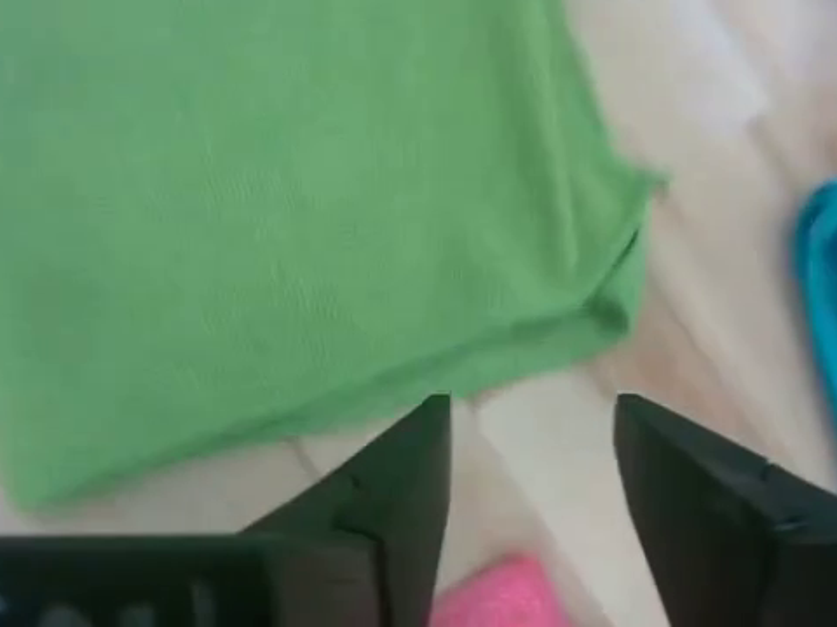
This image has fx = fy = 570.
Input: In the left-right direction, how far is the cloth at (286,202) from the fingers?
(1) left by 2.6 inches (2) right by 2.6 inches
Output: 1
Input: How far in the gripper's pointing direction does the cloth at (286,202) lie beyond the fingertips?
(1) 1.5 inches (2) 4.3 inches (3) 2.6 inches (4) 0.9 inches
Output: 3
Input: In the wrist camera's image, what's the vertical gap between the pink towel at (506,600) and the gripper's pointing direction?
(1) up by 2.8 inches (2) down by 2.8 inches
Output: 2
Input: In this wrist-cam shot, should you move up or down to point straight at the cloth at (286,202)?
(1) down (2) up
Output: 2
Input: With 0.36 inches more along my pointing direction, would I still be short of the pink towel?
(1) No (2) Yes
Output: 2
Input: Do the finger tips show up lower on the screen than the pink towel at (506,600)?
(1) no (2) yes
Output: 1
